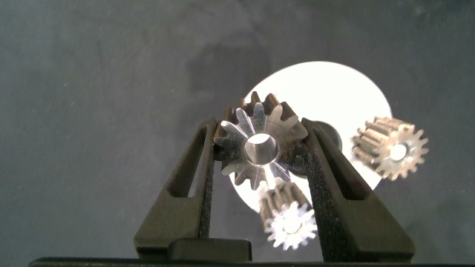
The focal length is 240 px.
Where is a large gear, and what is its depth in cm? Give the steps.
Pixel: (388, 148)
Opposite edges: (373, 168), (408, 123)
Span in the image = sqrt((408 - 373)**2 + (168 - 123)**2) = 57 px
Physical span ~ 3.9 cm
Distance from the camera = focal length * physical span / span in the image = 240 * 3.9 / 57 = 16.4 cm
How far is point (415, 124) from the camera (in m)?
0.204
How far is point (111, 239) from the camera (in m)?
0.209
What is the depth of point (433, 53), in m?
0.189
